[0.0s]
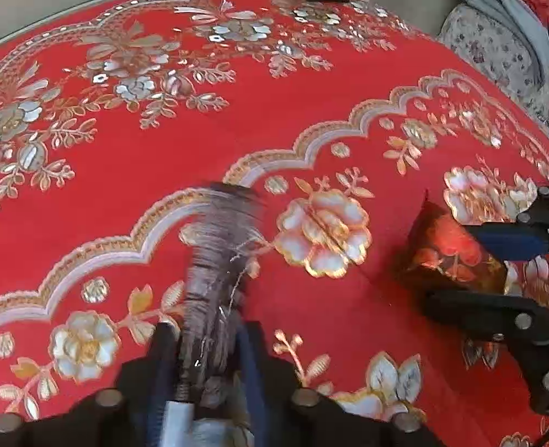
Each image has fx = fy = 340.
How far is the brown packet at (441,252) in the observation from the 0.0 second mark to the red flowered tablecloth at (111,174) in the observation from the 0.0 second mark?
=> 16.1 cm
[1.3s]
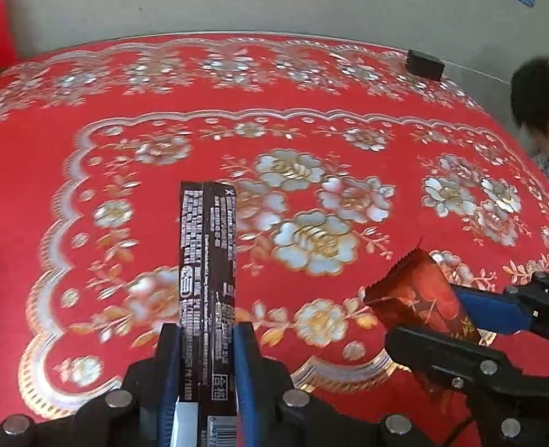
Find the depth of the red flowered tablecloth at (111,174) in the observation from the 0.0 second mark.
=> 15.8 cm
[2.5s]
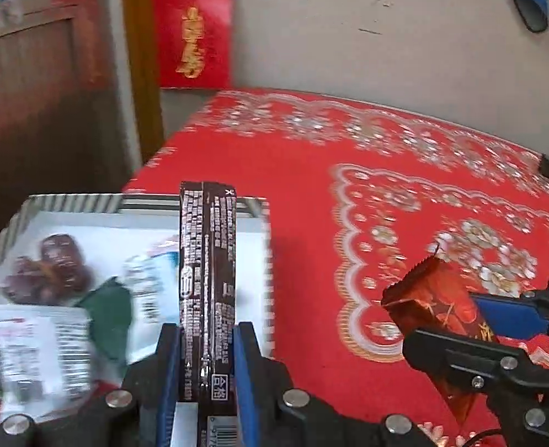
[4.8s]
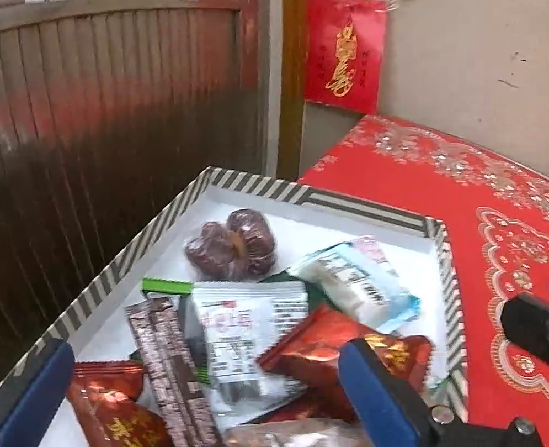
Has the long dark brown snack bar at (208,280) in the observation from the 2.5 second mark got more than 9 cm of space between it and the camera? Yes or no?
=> yes
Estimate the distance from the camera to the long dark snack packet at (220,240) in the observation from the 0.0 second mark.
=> 13.7 cm
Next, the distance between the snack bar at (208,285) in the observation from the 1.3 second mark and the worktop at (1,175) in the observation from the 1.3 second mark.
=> 24.7 cm
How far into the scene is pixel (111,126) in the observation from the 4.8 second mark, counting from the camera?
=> 34.9 cm
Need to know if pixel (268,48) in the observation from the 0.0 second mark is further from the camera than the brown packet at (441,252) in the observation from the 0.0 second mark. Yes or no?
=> yes
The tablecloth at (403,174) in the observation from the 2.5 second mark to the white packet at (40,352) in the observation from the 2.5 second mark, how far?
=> 44.2 cm
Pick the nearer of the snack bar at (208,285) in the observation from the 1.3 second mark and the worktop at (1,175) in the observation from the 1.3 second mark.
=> the snack bar
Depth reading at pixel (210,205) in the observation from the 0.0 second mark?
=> 14.6 cm
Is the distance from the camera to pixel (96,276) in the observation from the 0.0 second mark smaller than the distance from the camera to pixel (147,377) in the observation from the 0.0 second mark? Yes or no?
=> no
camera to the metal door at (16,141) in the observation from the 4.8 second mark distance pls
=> 24.0 cm
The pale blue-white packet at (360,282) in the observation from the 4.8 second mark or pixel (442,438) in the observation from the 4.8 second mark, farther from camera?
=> the pale blue-white packet at (360,282) in the observation from the 4.8 second mark
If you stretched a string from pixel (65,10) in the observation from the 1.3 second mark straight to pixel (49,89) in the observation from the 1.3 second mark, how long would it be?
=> 23.4 cm
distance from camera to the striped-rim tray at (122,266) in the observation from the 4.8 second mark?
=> 20.5 cm
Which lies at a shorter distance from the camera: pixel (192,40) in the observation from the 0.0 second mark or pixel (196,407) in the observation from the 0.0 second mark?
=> pixel (196,407) in the observation from the 0.0 second mark
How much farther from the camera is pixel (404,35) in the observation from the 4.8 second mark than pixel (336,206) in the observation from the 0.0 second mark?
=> 43.5 cm
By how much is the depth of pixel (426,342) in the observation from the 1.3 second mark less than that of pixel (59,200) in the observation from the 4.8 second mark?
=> 18.8 cm
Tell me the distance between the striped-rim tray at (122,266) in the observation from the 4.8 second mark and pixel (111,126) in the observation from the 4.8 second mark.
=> 22.1 cm
